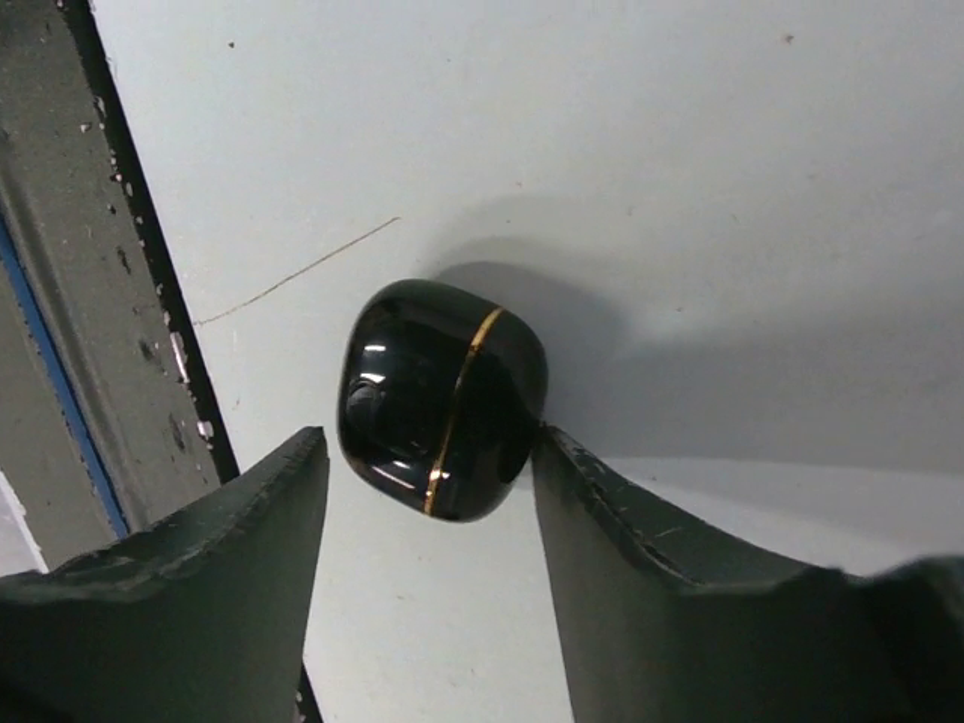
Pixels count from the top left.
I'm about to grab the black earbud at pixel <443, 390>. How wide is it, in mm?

42 mm

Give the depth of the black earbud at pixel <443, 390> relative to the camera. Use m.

0.126 m

